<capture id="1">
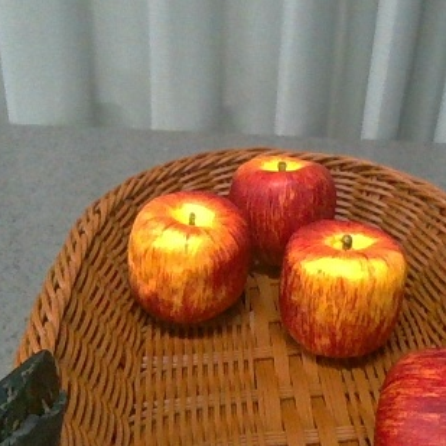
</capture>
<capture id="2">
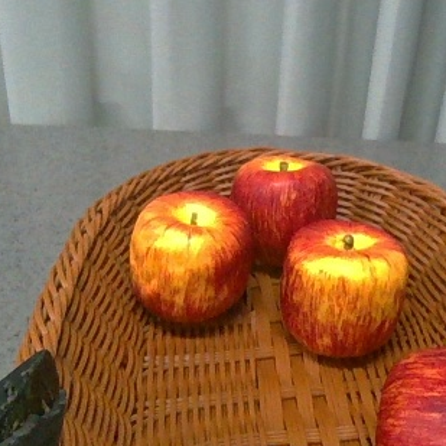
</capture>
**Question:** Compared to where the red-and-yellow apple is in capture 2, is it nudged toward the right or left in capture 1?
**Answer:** right

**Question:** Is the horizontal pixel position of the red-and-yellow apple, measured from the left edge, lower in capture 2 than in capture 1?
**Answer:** yes

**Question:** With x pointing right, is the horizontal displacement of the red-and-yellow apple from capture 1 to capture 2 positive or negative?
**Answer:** negative

